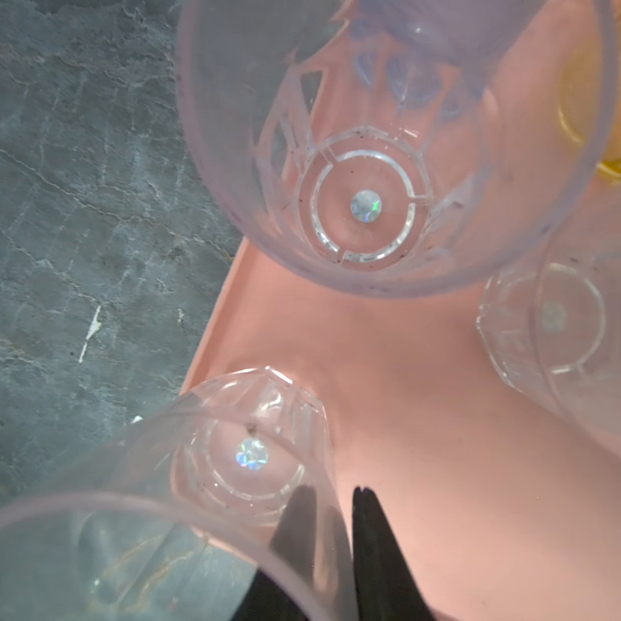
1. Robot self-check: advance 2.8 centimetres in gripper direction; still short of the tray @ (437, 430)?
Yes
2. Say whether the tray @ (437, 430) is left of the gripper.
No
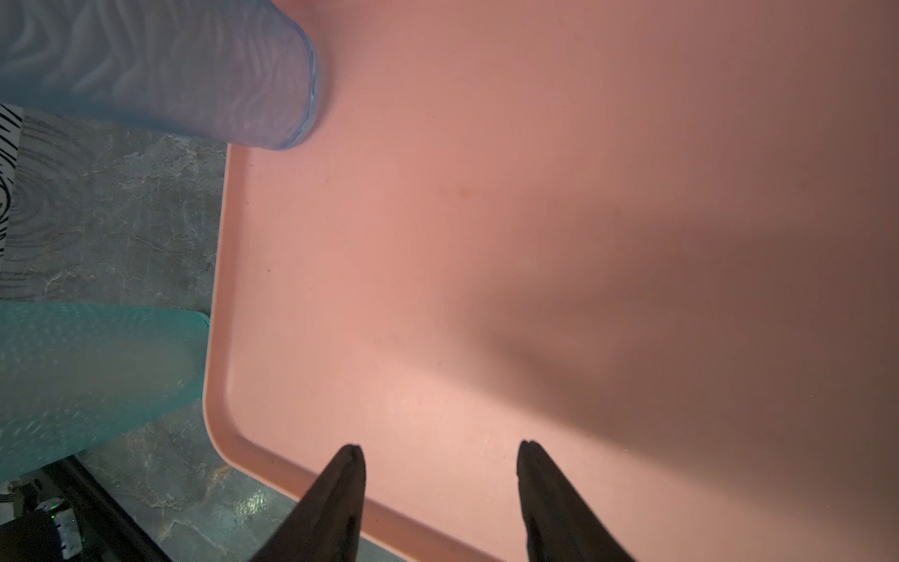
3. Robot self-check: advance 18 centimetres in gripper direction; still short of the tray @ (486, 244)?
No
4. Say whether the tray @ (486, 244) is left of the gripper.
No
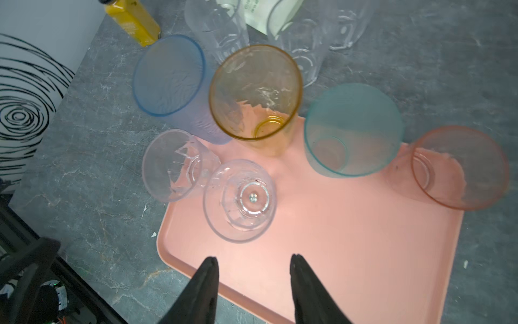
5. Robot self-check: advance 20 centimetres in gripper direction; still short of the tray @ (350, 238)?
No
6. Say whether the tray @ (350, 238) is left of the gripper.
No
